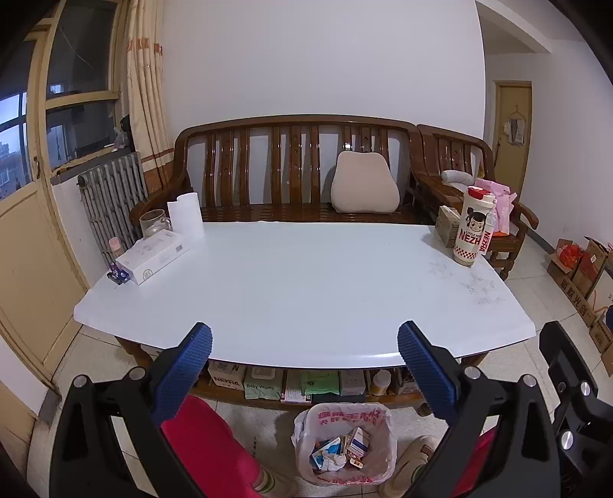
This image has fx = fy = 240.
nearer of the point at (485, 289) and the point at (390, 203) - the point at (485, 289)
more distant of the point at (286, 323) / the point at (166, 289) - the point at (166, 289)
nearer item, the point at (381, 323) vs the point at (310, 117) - the point at (381, 323)
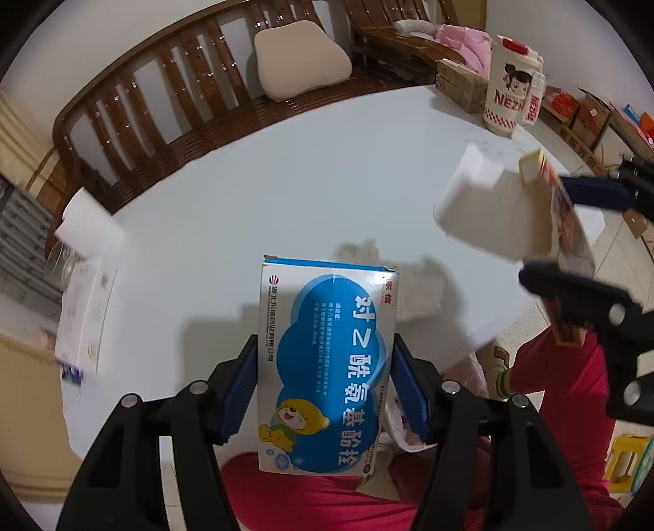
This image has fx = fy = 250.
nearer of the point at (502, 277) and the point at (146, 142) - the point at (502, 277)
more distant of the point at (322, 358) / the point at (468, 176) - the point at (468, 176)
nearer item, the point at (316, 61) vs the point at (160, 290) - the point at (160, 290)
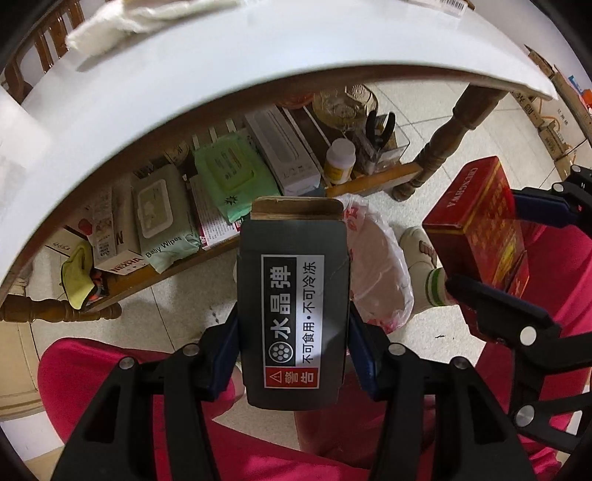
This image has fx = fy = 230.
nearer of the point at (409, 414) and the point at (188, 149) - the point at (409, 414)
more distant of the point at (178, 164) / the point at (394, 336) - the point at (394, 336)
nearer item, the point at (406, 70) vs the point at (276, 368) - the point at (406, 70)
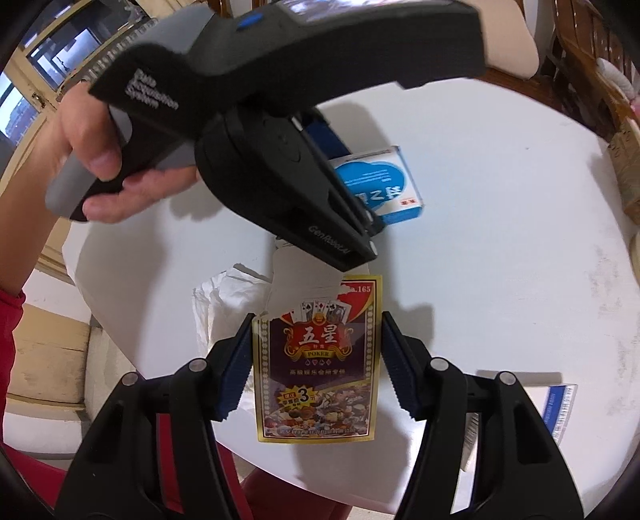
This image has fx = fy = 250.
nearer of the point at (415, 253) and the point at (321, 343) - the point at (321, 343)
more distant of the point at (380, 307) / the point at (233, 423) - the point at (233, 423)
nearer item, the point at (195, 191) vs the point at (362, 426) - the point at (362, 426)
